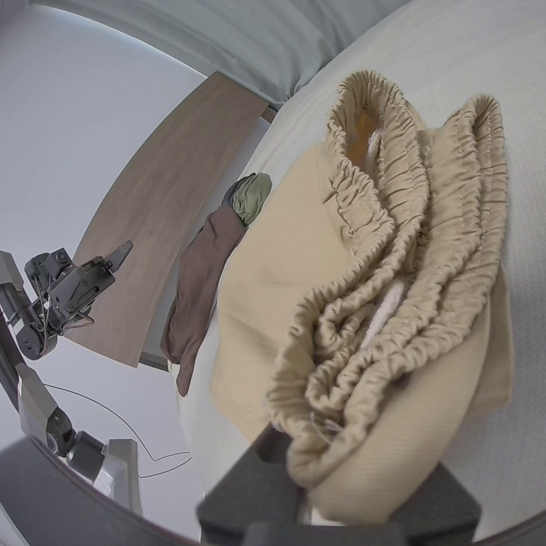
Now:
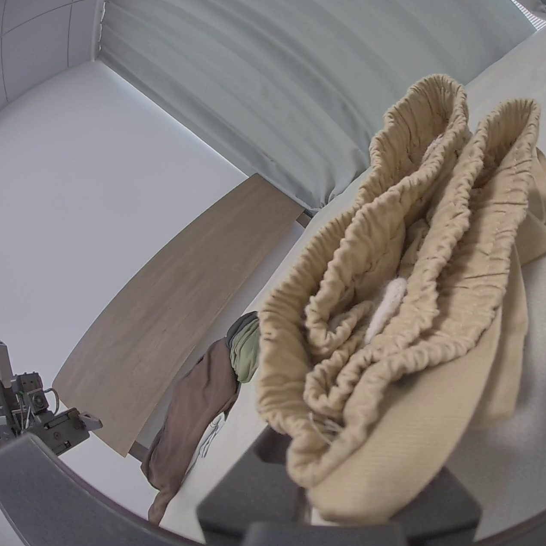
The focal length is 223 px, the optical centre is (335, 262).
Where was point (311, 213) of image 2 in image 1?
[276, 107]
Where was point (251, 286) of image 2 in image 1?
[227, 176]
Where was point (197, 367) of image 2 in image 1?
[200, 234]
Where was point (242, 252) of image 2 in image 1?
[213, 147]
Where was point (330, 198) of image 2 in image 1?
[295, 90]
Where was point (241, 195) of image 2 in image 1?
[204, 94]
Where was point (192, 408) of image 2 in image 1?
[206, 258]
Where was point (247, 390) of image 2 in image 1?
[258, 219]
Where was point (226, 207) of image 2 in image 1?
[190, 107]
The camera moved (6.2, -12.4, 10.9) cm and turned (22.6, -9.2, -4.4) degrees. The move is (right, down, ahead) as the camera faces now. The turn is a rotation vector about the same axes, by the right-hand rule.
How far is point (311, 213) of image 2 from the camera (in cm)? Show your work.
Same point in image 1: (276, 107)
Lens distortion: too large to triangulate
Depth ≈ 135.9 cm
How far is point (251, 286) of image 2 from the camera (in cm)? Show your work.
Same point in image 1: (227, 176)
Lens distortion: too large to triangulate
Depth ≈ 102.0 cm
